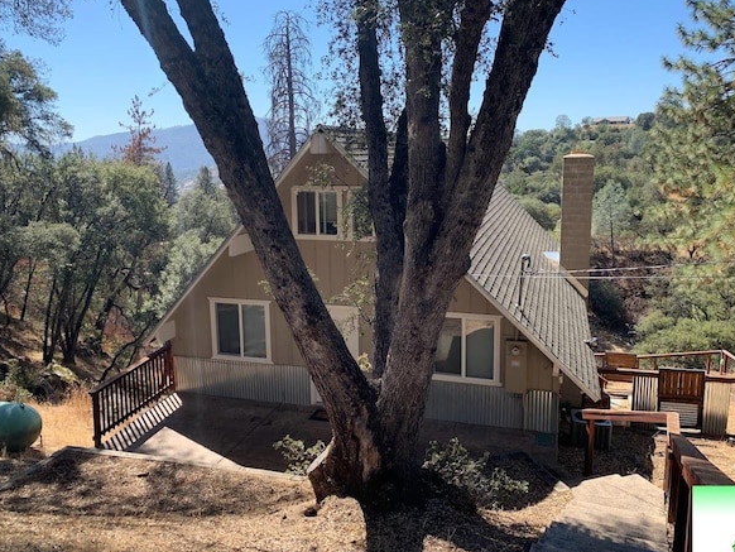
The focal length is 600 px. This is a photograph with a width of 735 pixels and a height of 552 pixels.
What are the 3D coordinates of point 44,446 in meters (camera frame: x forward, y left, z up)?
(9.93, 5.24, -2.77)

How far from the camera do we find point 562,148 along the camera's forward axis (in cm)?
7084

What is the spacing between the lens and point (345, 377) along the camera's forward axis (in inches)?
228

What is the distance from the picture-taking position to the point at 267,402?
11.8 meters

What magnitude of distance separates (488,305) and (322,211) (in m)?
3.40

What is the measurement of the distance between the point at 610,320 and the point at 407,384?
83.2ft

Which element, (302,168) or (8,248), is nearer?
(302,168)

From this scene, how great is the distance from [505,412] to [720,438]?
13.2 ft

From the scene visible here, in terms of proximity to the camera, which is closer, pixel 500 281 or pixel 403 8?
pixel 403 8

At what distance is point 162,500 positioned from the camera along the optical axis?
6.67 meters

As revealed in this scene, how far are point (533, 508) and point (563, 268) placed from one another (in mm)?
7264

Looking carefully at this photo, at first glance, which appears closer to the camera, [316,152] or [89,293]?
[316,152]

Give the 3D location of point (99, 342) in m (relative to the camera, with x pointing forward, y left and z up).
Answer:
(27.07, 11.92, -2.97)

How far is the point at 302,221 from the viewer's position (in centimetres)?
1111

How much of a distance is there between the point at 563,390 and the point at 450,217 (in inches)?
287

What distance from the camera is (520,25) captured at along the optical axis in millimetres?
4528

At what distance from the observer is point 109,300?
2466 centimetres

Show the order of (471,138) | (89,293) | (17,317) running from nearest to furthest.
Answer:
(471,138), (89,293), (17,317)

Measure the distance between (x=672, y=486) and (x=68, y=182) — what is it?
69.1ft

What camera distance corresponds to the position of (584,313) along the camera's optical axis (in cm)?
1381

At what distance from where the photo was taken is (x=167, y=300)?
24.6 meters

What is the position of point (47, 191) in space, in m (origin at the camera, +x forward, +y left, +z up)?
(20.85, 10.98, 2.91)

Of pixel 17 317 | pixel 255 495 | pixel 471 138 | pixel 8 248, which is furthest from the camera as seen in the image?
pixel 17 317
